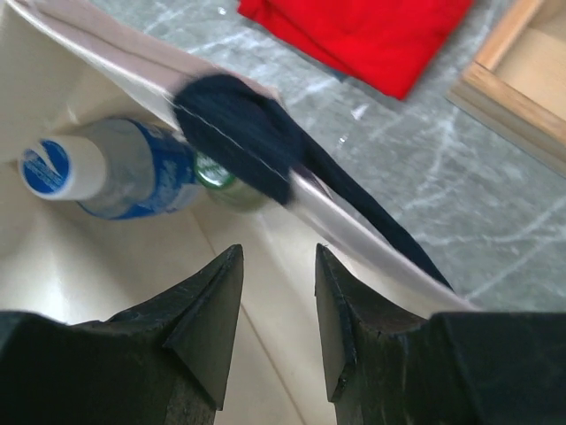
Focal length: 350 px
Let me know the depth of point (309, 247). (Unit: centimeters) 35 cm
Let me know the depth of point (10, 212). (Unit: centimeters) 18 cm
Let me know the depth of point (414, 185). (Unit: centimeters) 34 cm
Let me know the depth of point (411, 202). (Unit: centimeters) 34 cm
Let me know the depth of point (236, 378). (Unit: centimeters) 35 cm
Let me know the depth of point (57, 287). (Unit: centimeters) 19 cm
